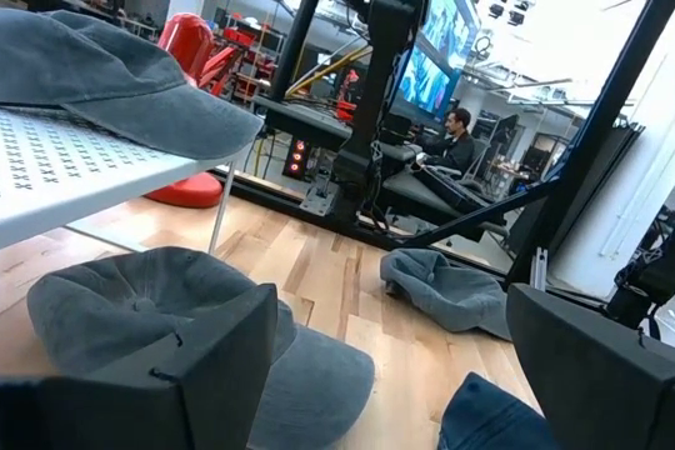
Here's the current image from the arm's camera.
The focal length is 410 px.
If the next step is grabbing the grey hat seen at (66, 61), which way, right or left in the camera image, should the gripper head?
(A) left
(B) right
(A) left
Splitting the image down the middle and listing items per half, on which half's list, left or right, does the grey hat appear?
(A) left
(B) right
(A) left
